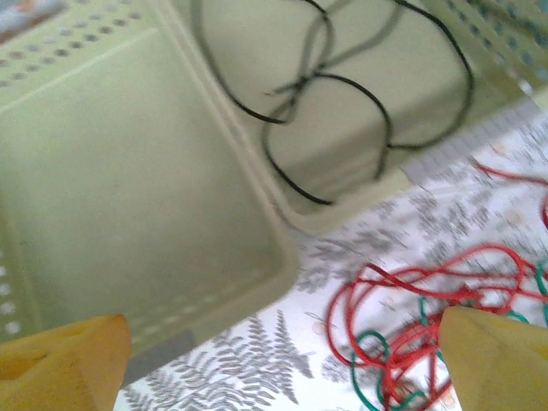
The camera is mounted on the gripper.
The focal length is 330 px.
remaining gripper advance to the pale green basket at x=145, y=200?
The approach-axis offset between the TCP and the pale green basket at x=145, y=200 is 17.6 cm.
Where is the pale green basket at x=145, y=200 left-right relative to the gripper fingers, and how far?
The side-to-side move that centers the gripper on the pale green basket at x=145, y=200 is 10.9 cm to the left.
